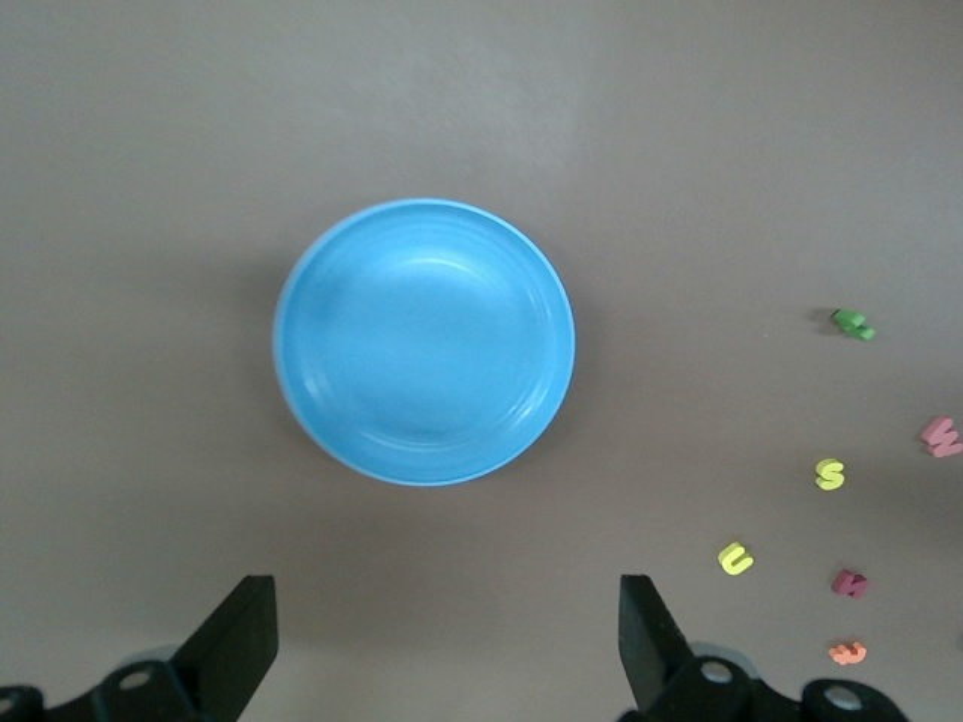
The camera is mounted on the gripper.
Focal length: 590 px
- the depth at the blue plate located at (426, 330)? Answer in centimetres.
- Approx. 40.1 centimetres
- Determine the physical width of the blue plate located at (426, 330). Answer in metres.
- Approx. 0.197 metres
